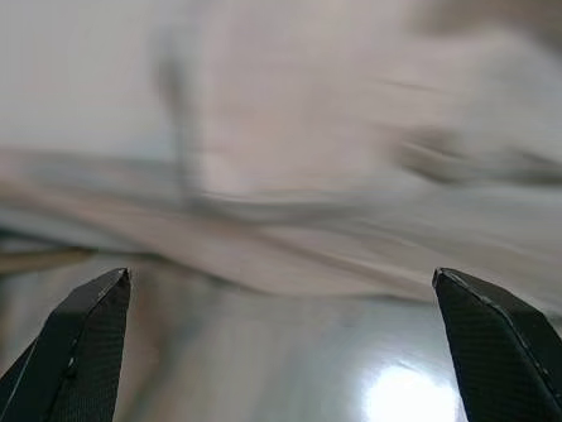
Q: Given pixel 86,316 and pixel 178,311, return the one farther from the camera.
A: pixel 178,311
Q: How much distance lies between pixel 33,355 and pixel 86,316, point to point (millimeters)?
A: 11
Q: How far off is pixel 5,389 from whoever took this picture (millimeters)?
A: 70
Q: Pixel 29,394 is how far from the camera (millimeters)?
A: 69
Q: How long would a straight line from pixel 29,394 to pixel 178,311 be (millimeters)?
A: 737
Q: does pixel 513,409 exceed 40 mm in distance from the camera
Reply YES or NO.
A: YES
Q: Tell me the distance from the viewpoint to pixel 33,355. (in millimeters)
A: 76
Q: How far from the camera would you say pixel 59,351 is (millimeters)?
A: 76
